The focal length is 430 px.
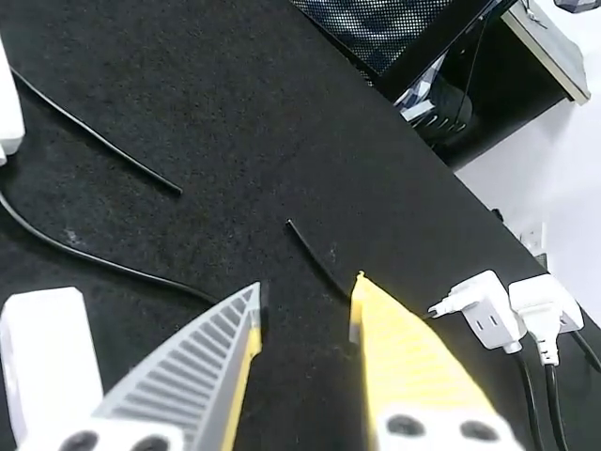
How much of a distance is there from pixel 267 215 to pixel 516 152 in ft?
5.38

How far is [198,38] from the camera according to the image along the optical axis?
11.31 inches

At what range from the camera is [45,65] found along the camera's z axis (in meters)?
0.21

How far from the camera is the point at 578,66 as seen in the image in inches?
57.96

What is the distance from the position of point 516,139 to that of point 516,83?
263 mm

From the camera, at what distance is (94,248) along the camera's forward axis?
17.9cm

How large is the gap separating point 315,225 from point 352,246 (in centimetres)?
2.9

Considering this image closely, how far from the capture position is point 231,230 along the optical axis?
0.23 meters

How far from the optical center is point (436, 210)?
35.9cm

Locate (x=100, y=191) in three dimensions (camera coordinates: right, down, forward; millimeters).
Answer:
(-86, -13, 193)

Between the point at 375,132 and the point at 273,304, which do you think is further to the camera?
the point at 375,132

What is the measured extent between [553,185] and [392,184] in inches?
57.48

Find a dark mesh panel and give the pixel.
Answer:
(395,28)

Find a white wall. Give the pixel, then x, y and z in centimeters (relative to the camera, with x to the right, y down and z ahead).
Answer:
[574,188], at (97.2, -11.3, 147.2)

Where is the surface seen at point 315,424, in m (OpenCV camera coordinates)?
(0.011, 0.094, 0.198)

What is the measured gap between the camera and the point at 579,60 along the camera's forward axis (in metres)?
1.53

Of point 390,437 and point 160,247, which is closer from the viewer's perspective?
point 390,437

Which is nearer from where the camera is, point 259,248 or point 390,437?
point 390,437

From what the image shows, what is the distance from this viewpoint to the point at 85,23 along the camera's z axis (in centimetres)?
23.7
